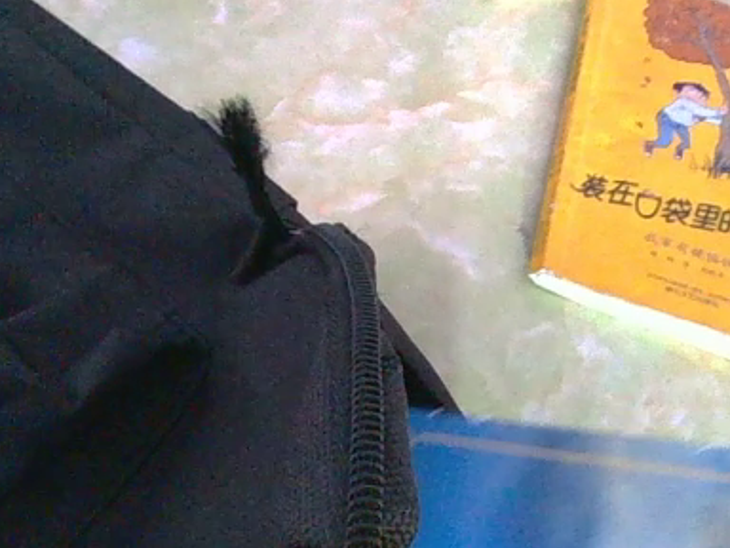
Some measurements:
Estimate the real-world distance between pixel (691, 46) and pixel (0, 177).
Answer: 14.3 in
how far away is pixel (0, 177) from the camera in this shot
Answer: 11.5 in
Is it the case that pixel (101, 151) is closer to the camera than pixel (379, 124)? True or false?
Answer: True
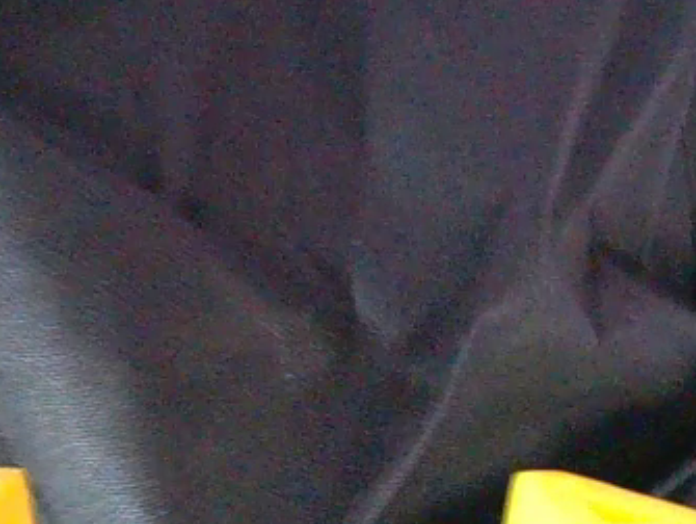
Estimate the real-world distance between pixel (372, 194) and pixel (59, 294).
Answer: 2.9 in
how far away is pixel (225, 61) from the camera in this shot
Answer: 6.4 in
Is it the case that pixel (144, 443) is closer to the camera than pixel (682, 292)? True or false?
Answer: True
